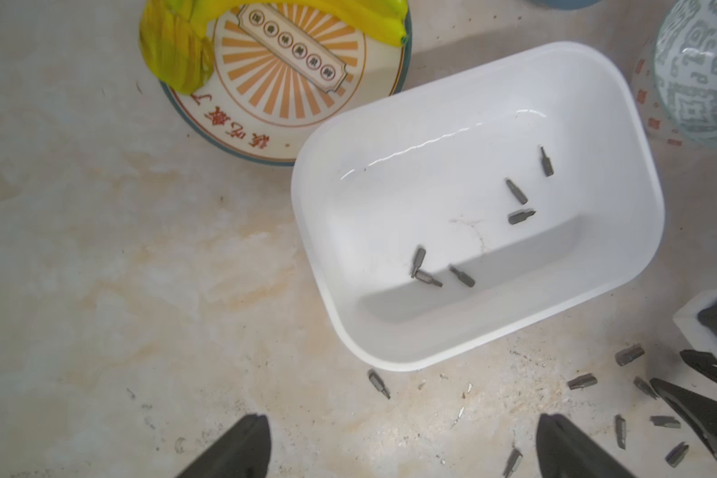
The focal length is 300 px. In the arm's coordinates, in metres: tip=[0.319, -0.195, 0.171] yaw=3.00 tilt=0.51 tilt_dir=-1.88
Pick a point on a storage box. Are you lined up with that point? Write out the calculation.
Storage box: pixel (480, 339)
Going straight down, the gripper lands at: (373, 317)
Error right in the picture ≈ 0.067 m
Error up in the picture ≈ -0.004 m
Picture right, in the arm's axes = (cos(yaw), sin(yaw)) = (cos(3.00), sin(3.00)) = (-0.990, 0.141)
Picture up, in the arm's axes = (-sin(yaw), cos(yaw)) = (-0.141, -0.990)
Move = error right × picture right + error up × picture up = 0.067 × (-0.990, 0.141) + (-0.004) × (-0.141, -0.990) = (-0.066, 0.013) m
Target = tip + move = (0.319, -0.195) + (-0.066, 0.013) = (0.253, -0.182) m
Distance to move = √((-0.066)² + 0.013²) = 0.067 m
Lined up (within 0.02 m)? 0.067 ≥ 0.02, so no
